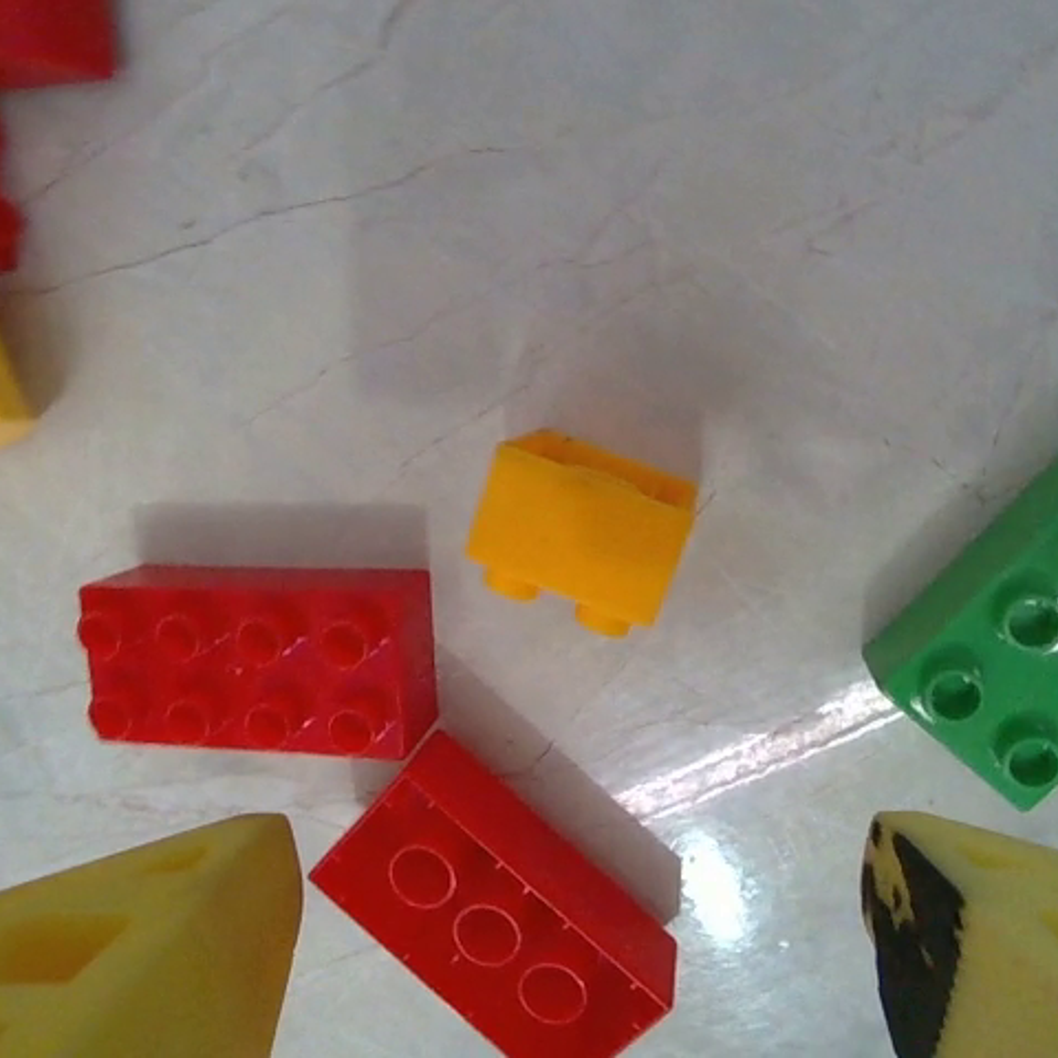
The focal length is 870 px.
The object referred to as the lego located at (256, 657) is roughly 65 millimeters long.
